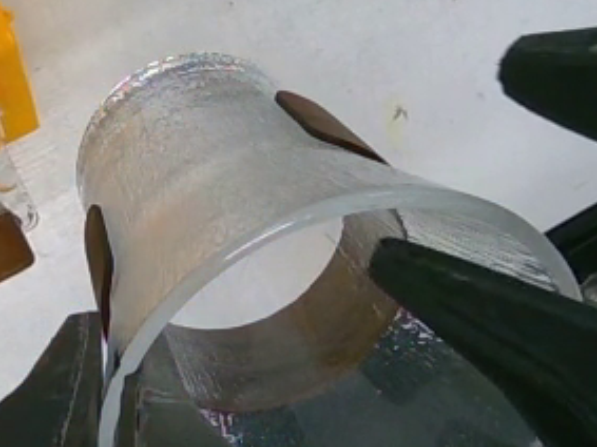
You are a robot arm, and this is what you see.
**Which one is more in the foreground, the surface at (x=566, y=228) or the surface at (x=127, y=224)? Reply in plain English.**
The surface at (x=127, y=224) sits closer.

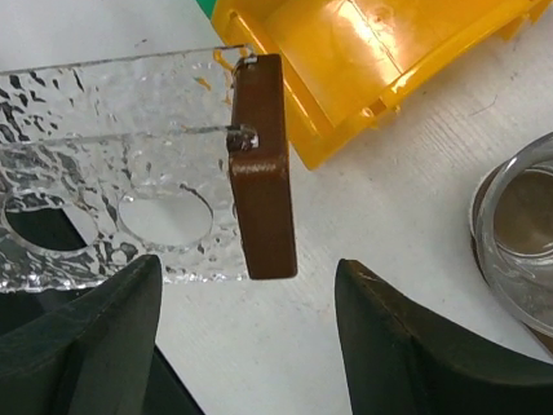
**Which one is more in the foreground, the surface at (x=49, y=257) or the surface at (x=45, y=219)? Reply in plain English.**
The surface at (x=49, y=257) sits closer.

